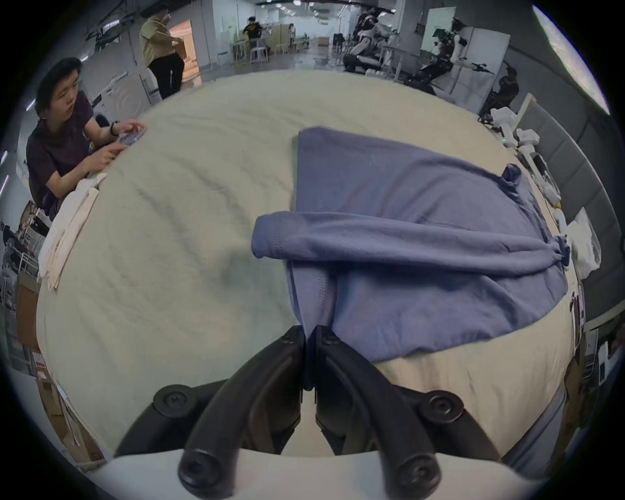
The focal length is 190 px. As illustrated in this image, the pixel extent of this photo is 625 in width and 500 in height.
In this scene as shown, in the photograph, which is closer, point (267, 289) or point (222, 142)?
point (267, 289)

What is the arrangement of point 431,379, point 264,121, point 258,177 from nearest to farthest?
point 431,379 < point 258,177 < point 264,121

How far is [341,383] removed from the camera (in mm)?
63

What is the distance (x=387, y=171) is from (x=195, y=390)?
25.5cm

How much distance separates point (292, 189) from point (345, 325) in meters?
0.142

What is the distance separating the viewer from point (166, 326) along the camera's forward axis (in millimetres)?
120

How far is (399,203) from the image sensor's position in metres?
0.180

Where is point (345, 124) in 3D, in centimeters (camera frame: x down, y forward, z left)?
(-21.4, 26.2, -5.5)

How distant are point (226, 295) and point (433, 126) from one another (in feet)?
1.711

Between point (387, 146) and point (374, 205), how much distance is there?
128mm

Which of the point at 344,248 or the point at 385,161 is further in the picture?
the point at 385,161

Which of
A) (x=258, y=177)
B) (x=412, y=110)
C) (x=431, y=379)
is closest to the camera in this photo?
(x=431, y=379)

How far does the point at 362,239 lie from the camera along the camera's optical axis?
136 millimetres

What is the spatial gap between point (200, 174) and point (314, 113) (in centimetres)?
23.0

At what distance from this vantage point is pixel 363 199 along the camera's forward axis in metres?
0.180

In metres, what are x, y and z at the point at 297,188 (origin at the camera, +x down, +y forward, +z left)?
(-0.065, 0.187, 0.017)

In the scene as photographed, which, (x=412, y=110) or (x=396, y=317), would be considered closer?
(x=396, y=317)

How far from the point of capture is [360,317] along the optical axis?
0.132m

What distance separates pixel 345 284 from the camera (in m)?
0.141

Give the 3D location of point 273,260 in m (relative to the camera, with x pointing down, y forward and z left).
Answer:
(0.009, 0.153, 0.033)

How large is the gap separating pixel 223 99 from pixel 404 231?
53.8cm

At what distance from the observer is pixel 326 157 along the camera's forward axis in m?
0.209

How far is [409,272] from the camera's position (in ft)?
0.484
